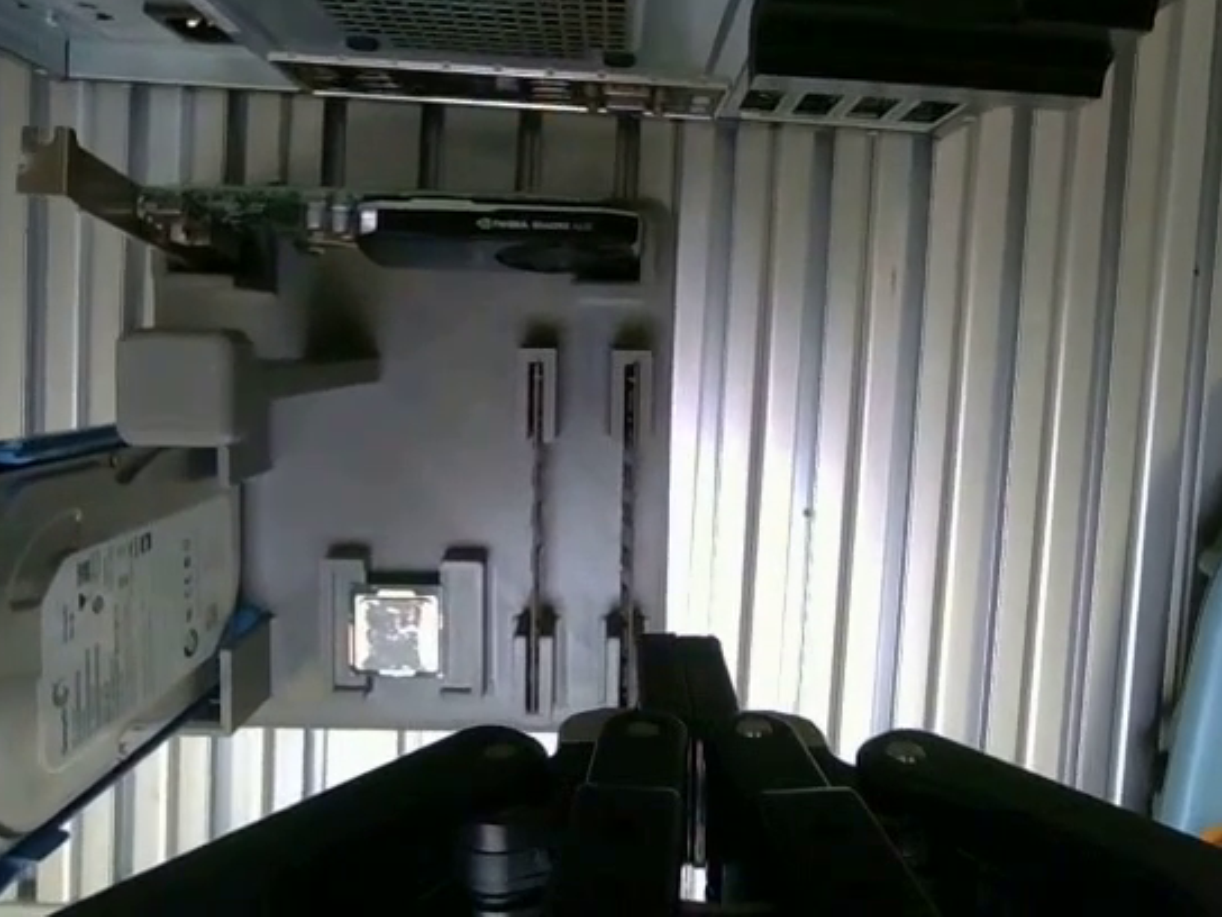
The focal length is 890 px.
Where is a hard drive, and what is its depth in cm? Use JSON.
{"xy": [73, 580], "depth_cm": 25.1}
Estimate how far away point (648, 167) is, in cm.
35.4
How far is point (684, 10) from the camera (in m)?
0.239
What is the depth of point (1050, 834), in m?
0.090
